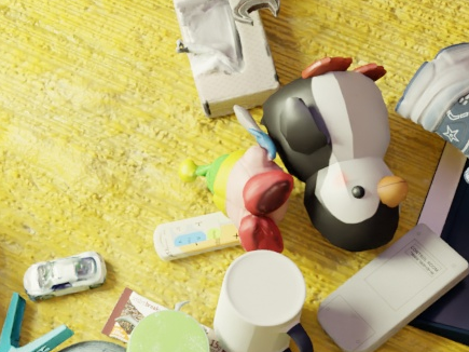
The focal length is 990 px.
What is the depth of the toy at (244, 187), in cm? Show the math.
Edge pixels: (191, 160), (271, 250)
Physical size ~ 12.2 cm
Size in the image = sqrt((271 - 191)**2 + (250 - 160)**2) = 120 px
Depth = focal length * physical size / size in the image = 990 * 12.2 / 120 = 100.7 cm
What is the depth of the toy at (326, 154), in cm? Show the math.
Edge pixels: (322, 58), (359, 251)
Physical size ~ 20.1 cm
Size in the image = sqrt((359 - 322)**2 + (251 - 58)**2) = 197 px
Depth = focal length * physical size / size in the image = 990 * 20.1 / 197 = 101.0 cm
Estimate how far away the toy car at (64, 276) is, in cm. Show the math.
Edge pixels: (23, 285), (106, 266)
Physical size ~ 8.9 cm
Size in the image = sqrt((106 - 23)**2 + (285 - 266)**2) = 85 px
Depth = focal length * physical size / size in the image = 990 * 8.9 / 85 = 103.7 cm
